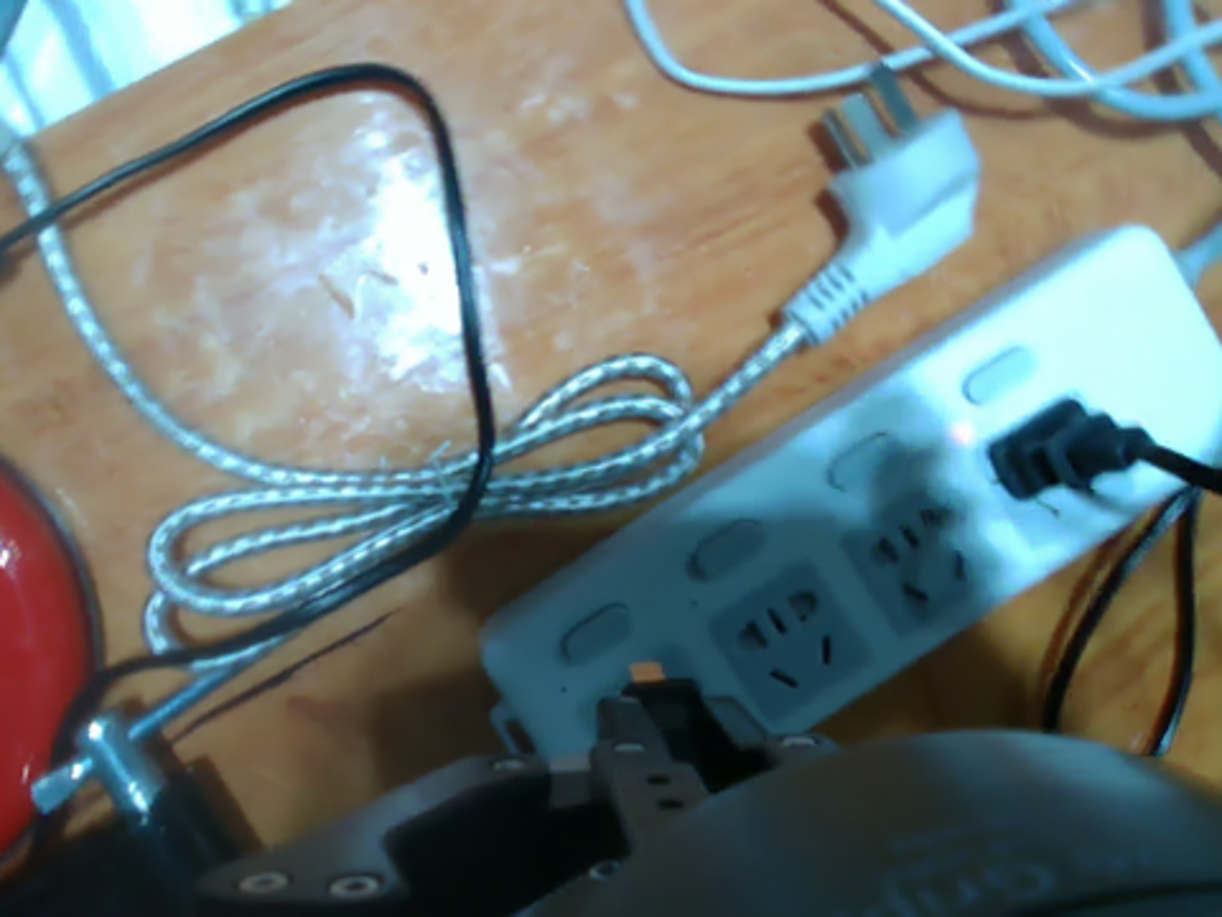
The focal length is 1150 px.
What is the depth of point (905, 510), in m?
0.309
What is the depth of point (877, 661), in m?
0.313
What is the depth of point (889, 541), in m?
0.310
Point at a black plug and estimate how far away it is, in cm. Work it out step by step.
Location: (1073, 444)
Endpoints: (1004, 485), (1113, 423)
Apparent size = √((1113 - 1004)² + (485 - 423)²) = 125 px
Physical size ≈ 3.1 cm
Depth = focal length × physical size / apparent size = 1150 × 3.1 / 125 = 28.5 cm
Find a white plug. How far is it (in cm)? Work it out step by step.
Location: (907, 187)
Endpoints: (840, 204), (970, 232)
Apparent size = √((970 - 840)² + (232 - 204)²) = 133 px
Physical size ≈ 3.5 cm
Depth = focal length × physical size / apparent size = 1150 × 3.5 / 133 = 30.3 cm
